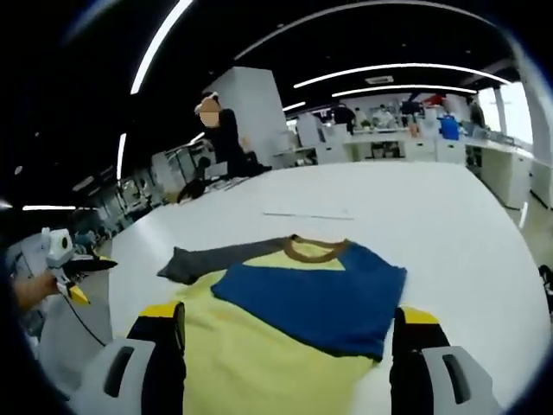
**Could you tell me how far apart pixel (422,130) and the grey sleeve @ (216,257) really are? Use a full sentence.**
The distance separating pixel (422,130) and the grey sleeve @ (216,257) is roughly 225.2 centimetres.

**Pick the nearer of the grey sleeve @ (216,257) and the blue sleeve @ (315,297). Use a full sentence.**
Of the two, the grey sleeve @ (216,257) and the blue sleeve @ (315,297), the one nearest the camera is the blue sleeve.

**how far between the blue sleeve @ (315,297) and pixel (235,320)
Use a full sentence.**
The distance from the blue sleeve @ (315,297) to pixel (235,320) is 12.0 centimetres.

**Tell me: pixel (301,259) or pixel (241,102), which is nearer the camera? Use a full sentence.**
Between pixel (301,259) and pixel (241,102), the one closer to the camera is pixel (301,259).

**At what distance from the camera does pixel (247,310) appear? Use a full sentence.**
The estimated depth of pixel (247,310) from the camera is 24.3 centimetres.

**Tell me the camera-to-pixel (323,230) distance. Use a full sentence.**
From where the picture was taken, pixel (323,230) is about 39.6 centimetres away.

